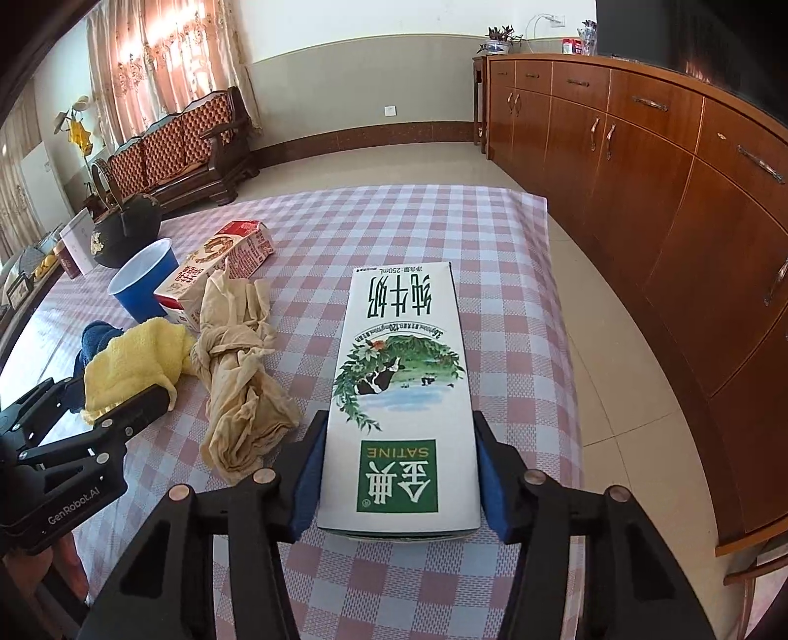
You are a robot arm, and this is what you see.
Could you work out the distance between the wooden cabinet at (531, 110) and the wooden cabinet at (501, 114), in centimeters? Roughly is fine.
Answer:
About 40 centimeters.
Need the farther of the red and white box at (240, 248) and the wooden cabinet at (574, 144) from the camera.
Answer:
The wooden cabinet sits farther back.
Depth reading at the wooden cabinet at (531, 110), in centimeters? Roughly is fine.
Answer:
Looks like 101 centimeters.
